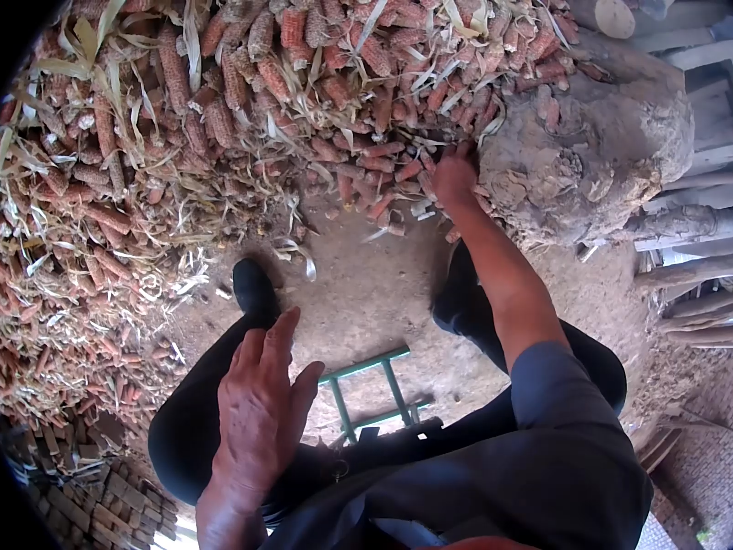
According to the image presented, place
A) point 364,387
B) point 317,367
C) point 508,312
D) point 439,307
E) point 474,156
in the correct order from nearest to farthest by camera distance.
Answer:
point 317,367, point 508,312, point 474,156, point 439,307, point 364,387

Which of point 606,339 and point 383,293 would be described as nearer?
point 383,293

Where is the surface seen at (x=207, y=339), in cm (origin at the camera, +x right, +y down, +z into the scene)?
(-47.3, 18.5, 72.0)

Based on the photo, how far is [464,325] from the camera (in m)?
0.584

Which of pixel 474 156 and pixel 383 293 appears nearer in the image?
pixel 474 156

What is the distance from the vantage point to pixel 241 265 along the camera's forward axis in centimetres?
61.4

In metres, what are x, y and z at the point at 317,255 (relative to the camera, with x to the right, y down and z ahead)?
(-0.117, -0.045, 0.668)

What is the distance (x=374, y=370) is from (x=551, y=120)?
2.475ft

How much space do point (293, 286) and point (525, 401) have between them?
1.858ft

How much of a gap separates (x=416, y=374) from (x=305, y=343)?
33.7cm

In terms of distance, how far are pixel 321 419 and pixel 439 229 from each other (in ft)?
2.232

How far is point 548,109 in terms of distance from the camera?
1.216ft

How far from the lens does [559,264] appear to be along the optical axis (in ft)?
2.398

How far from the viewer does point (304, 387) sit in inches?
9.41

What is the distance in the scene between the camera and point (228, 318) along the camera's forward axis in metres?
0.694

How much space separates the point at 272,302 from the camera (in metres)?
0.643

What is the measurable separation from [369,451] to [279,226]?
0.522 m

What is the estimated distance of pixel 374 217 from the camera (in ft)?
2.080

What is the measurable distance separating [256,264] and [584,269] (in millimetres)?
985

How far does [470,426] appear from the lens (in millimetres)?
454

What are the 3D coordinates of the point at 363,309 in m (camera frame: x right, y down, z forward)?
(-0.008, 0.088, 0.717)

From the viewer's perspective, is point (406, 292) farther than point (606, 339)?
No

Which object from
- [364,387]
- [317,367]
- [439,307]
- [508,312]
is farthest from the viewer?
[364,387]
